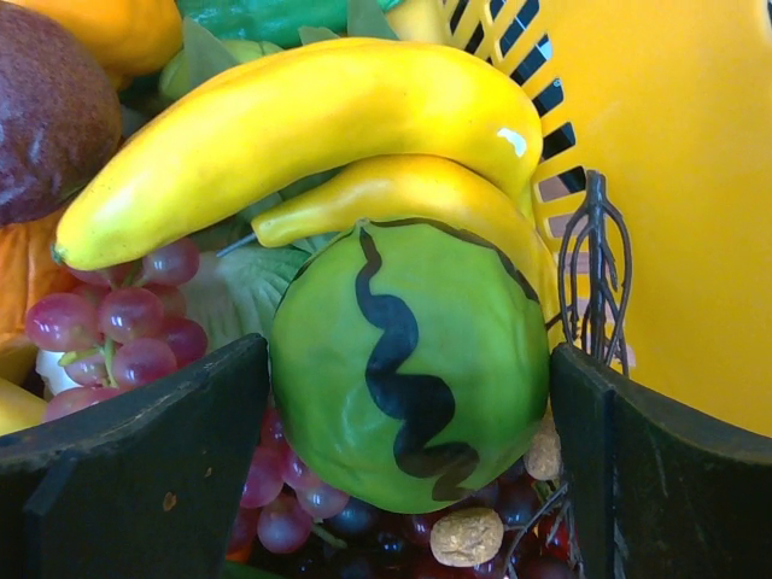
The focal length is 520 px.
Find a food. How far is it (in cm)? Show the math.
Position in the image: (409, 95)
Opposite edges: (97, 175), (527, 99)
Apparent span = sqrt((527 - 97)**2 + (175 - 99)**2) = 437 px
Real span ~ 12.9 cm
Depth = focal length * real span / apparent span = 520 * 12.9 / 437 = 15.4 cm
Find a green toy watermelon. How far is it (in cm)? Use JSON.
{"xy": [409, 352], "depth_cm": 11.5}
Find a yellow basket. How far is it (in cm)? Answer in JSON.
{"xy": [668, 71], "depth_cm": 12.2}
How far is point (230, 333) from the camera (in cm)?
19.3
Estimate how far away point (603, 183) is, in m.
0.154
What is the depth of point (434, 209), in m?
0.167
